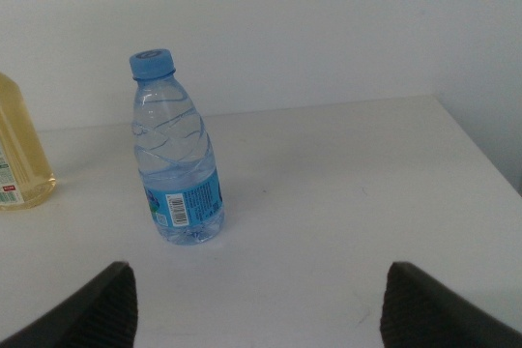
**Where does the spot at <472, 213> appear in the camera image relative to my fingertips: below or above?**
above

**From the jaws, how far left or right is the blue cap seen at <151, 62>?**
7.0 cm to the left

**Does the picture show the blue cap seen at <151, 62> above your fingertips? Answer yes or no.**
yes

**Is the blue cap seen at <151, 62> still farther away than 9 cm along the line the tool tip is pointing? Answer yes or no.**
yes

